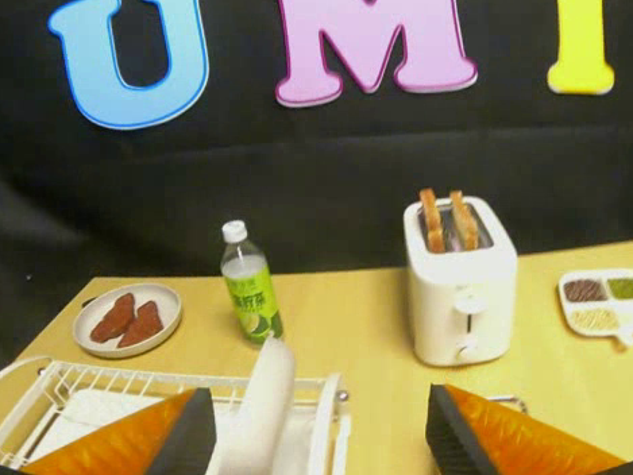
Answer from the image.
distance from the surface at x=614, y=329 to the surface at x=29, y=239? I need it in centimeters.
Estimated: 107.5 centimetres.
How far does the surface at x=501, y=60 lie from the point of view of this shot? I need it in centimeters.
Its depth is about 65.1 centimetres.
Can you see whether the surface at x=29, y=239 or the surface at x=614, y=329 is farther from the camera?
The surface at x=29, y=239 is the more distant one.
Which is nearer to the camera, would you say: the surface at x=371, y=185 or the surface at x=246, y=365?
The surface at x=246, y=365 is in front.
which is nearer, the surface at x=303, y=250 or the surface at x=504, y=284
It's the surface at x=504, y=284.
Distance of the surface at x=504, y=284 relative to the surface at x=371, y=185? I need it in centimeters.
Just about 36.7 centimetres.
Give an estimate of the distance between the surface at x=246, y=365 and the surface at x=303, y=250. I need it in centimeters.
Just about 31.0 centimetres.
